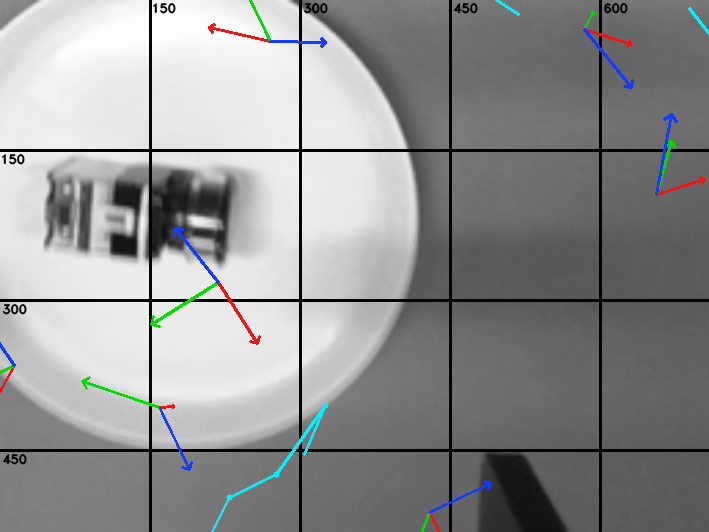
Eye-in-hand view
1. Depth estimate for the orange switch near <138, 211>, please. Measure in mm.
I'd say 299 millimetres.
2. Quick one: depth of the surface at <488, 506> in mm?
Looks like 153 millimetres.
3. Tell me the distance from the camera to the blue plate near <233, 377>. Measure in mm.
350 millimetres from the camera.
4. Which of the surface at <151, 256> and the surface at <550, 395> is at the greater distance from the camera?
That would be the surface at <550, 395>.
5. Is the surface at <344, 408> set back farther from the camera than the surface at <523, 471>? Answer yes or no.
yes
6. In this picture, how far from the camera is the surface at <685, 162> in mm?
It's 331 millimetres away.
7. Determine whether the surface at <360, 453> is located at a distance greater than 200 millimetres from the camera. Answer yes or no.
yes
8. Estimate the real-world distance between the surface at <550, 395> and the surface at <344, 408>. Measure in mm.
Just about 83 millimetres.
